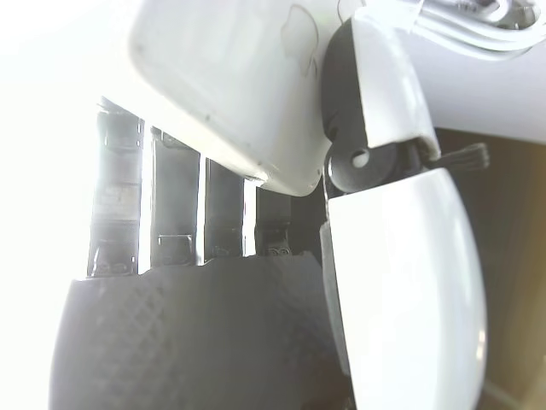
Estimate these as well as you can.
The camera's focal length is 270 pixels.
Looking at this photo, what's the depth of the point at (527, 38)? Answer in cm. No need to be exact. It's 19cm away.
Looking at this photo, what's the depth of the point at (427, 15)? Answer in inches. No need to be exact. It's 8in away.
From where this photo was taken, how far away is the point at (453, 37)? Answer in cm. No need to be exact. Looks like 21cm.
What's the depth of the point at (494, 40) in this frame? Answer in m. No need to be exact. The depth is 0.20m.
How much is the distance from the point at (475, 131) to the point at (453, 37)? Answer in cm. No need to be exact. Roughly 39cm in a straight line.
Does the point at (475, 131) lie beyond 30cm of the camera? Yes
